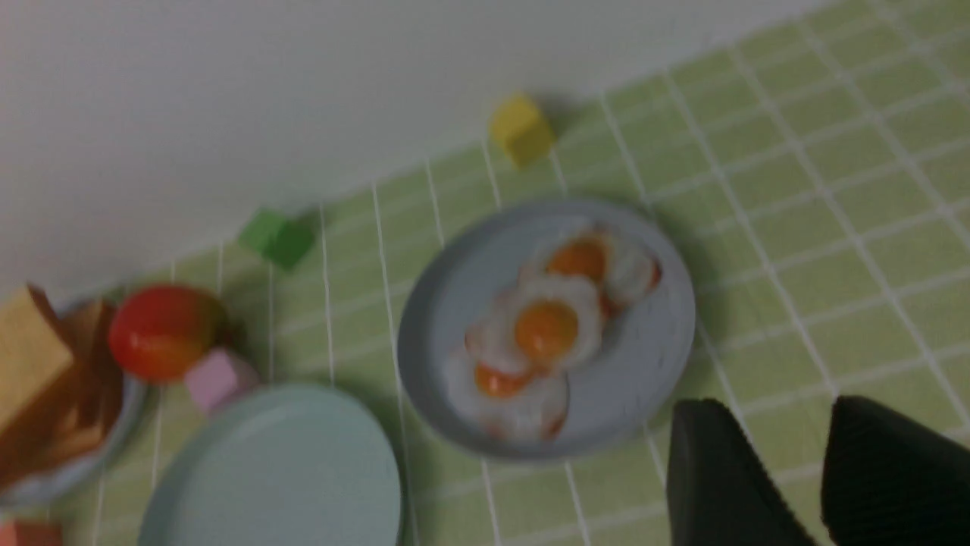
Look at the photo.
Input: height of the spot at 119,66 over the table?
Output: Around 19.1 cm
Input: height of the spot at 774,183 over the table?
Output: Around 0.0 cm
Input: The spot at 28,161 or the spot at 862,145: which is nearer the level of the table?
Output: The spot at 862,145
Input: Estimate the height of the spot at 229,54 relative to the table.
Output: Around 16.5 cm
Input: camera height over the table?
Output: Around 38.2 cm
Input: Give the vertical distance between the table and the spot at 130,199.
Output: Around 9.0 cm
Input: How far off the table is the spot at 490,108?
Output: Around 3.3 cm
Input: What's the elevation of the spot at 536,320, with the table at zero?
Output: Around 1.6 cm
